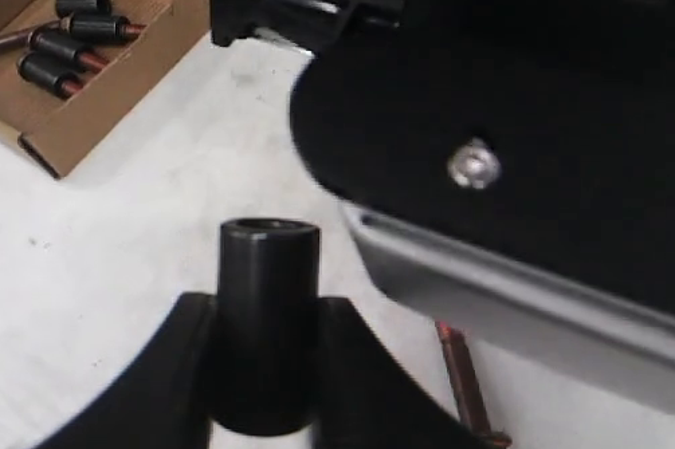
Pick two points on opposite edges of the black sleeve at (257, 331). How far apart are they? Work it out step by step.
Physical size ≈ 3.6 cm
Endpoints: (255, 436), (261, 219)
Size in the image = √((261 - 255)² + (436 - 219)²) = 217 px
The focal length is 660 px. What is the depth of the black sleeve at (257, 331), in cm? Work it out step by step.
Depth = focal length · physical size / size in the image = 660 · 3.6 / 217 = 10.9 cm
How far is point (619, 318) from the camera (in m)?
0.06
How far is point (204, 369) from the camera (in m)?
0.10
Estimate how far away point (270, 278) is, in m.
0.11
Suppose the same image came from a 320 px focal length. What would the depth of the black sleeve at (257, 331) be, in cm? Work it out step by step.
Depth = focal length · physical size / size in the image = 320 · 3.6 / 217 = 5.3 cm
